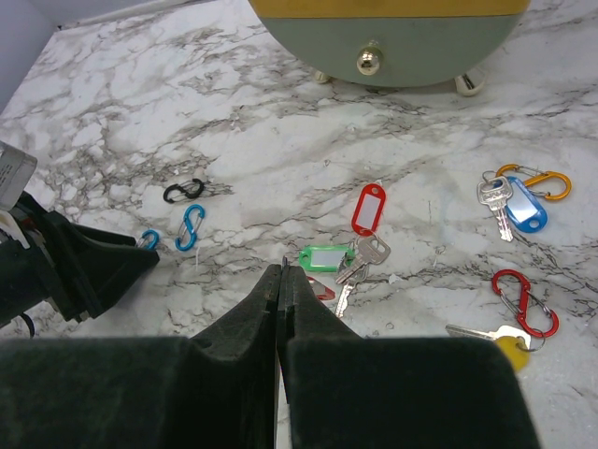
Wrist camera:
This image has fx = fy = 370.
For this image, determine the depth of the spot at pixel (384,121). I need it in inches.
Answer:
~14.1 in.
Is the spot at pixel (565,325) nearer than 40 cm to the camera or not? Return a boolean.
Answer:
True
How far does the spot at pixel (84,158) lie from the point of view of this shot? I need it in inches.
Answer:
~19.9 in.
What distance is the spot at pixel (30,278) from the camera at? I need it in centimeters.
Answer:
~28.0 cm.
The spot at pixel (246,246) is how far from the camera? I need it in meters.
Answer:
~0.354 m.
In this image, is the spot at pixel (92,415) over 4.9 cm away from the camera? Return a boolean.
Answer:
False
